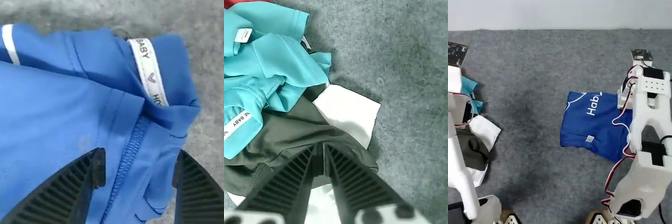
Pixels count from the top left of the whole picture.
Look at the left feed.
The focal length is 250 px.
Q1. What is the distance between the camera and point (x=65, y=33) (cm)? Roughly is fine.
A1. approximately 13 centimetres

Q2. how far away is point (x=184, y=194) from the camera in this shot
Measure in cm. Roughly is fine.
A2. approximately 10 centimetres

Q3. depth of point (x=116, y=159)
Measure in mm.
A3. approximately 134 millimetres

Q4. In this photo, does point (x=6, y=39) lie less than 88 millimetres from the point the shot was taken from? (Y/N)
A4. N

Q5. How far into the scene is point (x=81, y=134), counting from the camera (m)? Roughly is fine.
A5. approximately 0.13 metres

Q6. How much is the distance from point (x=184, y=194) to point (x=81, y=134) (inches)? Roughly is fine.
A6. approximately 2 inches

